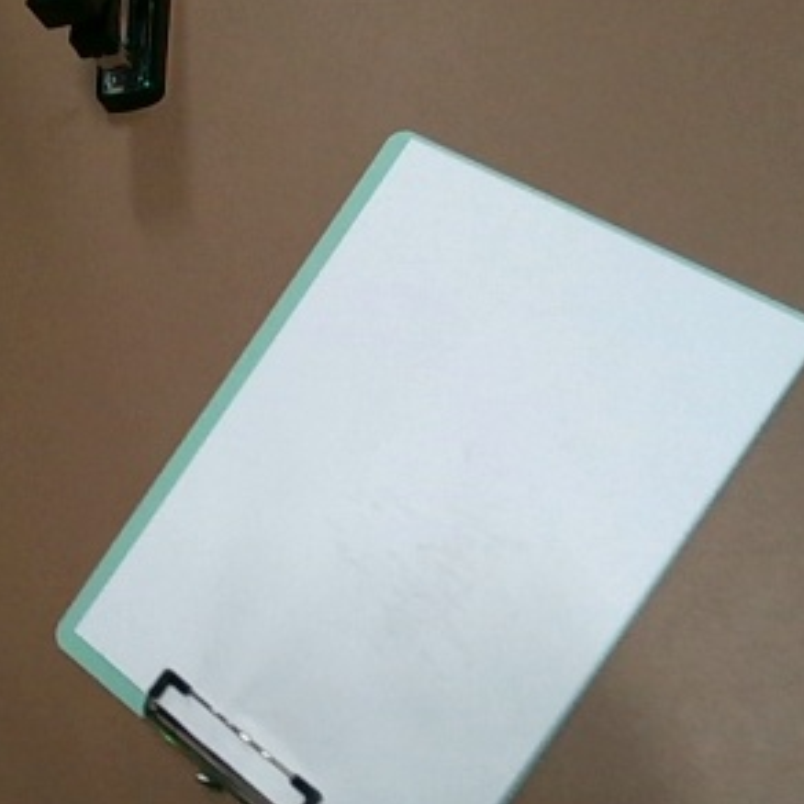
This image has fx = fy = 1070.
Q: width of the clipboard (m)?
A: 0.219
